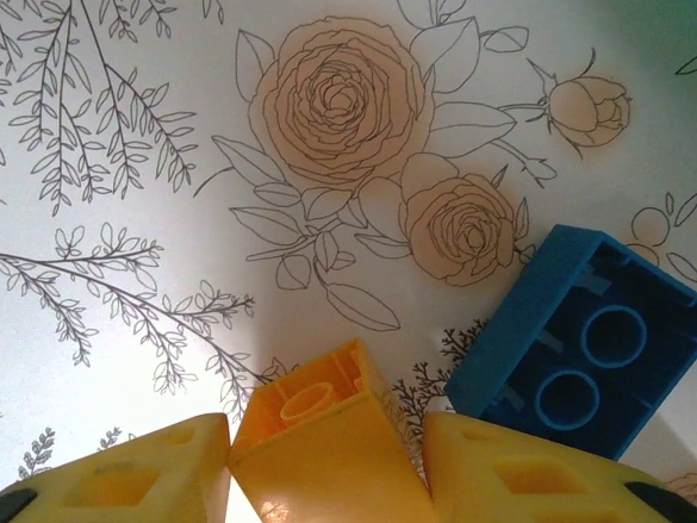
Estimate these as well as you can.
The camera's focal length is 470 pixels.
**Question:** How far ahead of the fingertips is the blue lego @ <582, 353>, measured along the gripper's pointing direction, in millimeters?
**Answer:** 7 millimeters.

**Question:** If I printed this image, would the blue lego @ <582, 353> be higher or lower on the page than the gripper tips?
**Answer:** Higher.

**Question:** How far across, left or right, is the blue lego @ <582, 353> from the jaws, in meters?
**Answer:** 0.052 meters to the right.

